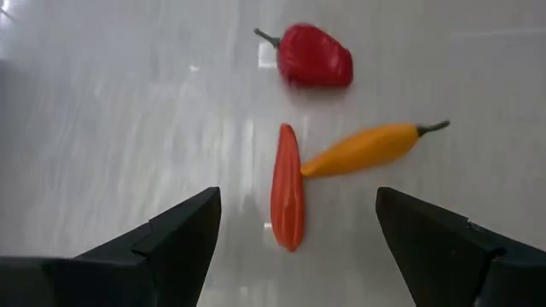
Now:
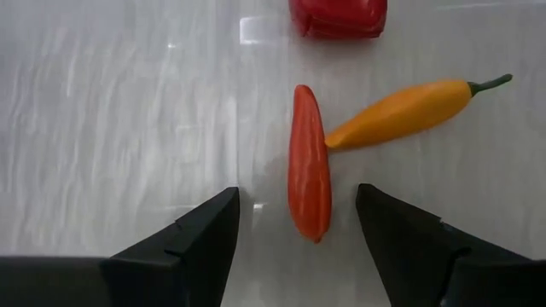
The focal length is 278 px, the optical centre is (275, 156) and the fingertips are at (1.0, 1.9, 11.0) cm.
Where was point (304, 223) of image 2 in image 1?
[282, 235]
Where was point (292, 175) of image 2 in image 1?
[274, 196]
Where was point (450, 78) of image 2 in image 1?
[403, 121]
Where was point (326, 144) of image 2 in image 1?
[301, 172]
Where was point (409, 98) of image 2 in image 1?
[367, 138]
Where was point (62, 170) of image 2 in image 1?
[96, 187]
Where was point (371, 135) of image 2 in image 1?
[338, 166]
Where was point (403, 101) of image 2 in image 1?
[362, 140]
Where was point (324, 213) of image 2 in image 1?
[298, 228]
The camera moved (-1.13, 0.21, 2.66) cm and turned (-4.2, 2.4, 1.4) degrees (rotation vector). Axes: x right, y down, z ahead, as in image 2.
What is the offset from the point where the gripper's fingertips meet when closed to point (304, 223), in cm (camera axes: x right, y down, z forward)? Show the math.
In image 1: (282, 235)
Lens distortion: small
Without the rotation = (282, 235) rotated by (4.2, -2.4, -1.4) degrees = (272, 213)
Shift in x = 272 - 304 = -32 px
Pixels from centre = 272 - 275 = -3 px
Depth = (focal length * move right - pixels from centre * move ahead) / shift = (278 * (-1.13) - (-3) * 2.66) / (-32) = (-314.14 - (-7.98)) / (-32) = -306.16 / (-32) = 9.6 cm
Right of the camera = (x - centre x) * depth / focal length = (304 - 275) * 9.6 / 278 = 1.0 cm
Down from the camera = (y - centre y) * depth / focal length = (223 - 156) * 9.6 / 278 = 2.3 cm
From the fingertips = (right, down, depth) - fingertips = (1.0, 2.3, 9.6) - (1.0, 1.9, 11.0) = (0.0, 0.4, -1.4) cm
Is that point where the fingertips would close? yes
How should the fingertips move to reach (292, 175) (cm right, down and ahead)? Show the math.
In image 1: (274, 196)
Lens distortion: small
Without the rotation = (274, 196) rotated by (4.2, -2.4, -1.4) degrees = (263, 176)
Shift in x = 263 - 292 = -29 px
Pixels from centre = 263 - 275 = -12 px
Depth = (focal length * move right - pixels from centre * move ahead) / shift = (278 * (-1.13) - (-12) * 2.66) / (-29) = (-314.14 - (-31.92)) / (-29) = -282.22 / (-29) = 9.7 cm
Right of the camera = (x - centre x) * depth / focal length = (292 - 275) * 9.7 / 278 = 0.6 cm
Down from the camera = (y - centre y) * depth / focal length = (175 - 156) * 9.7 / 278 = 0.7 cm
From the fingertips = (right, down, depth) - fingertips = (0.6, 0.7, 9.7) - (1.0, 1.9, 11.0) = (-0.4, -1.2, -1.3) cm
Is that point where the fingertips would close? maybe
